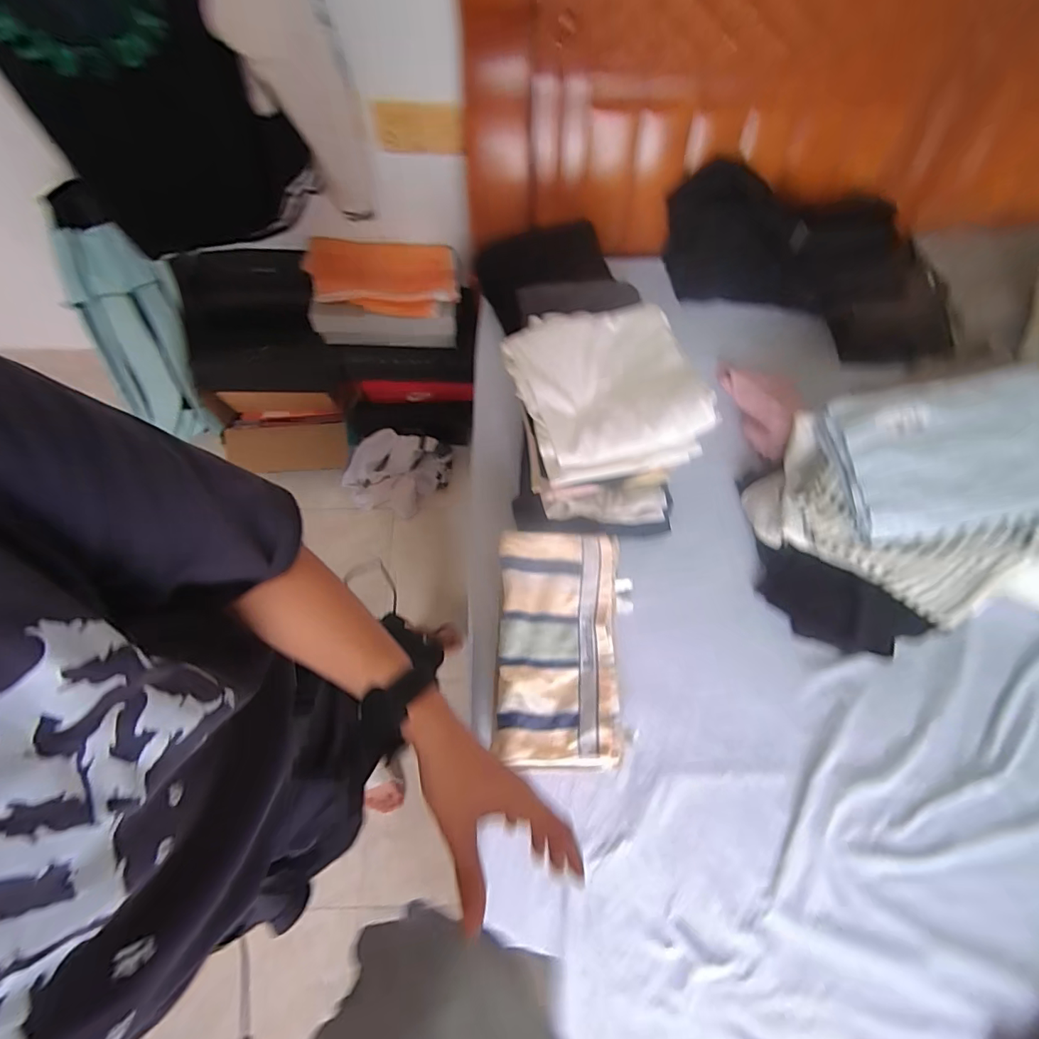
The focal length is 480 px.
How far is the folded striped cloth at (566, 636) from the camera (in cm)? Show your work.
Endpoints: (563, 532), (554, 769)
Actual size: about 35.1 cm
Size in the image = sqrt((563 - 554)^2 + (769 - 532)^2) = 237 px
Distance = focal length * actual size / size in the image = 480 * 35.1 / 237 = 71.1 cm
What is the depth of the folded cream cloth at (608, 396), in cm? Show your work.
Endpoints: (579, 313), (640, 473)
Actual size: about 24.8 cm
Size in the image = sqrt((640 - 579)^2 + (473 - 313)^2) = 171 px
Distance = focal length * actual size / size in the image = 480 * 24.8 / 171 = 69.6 cm
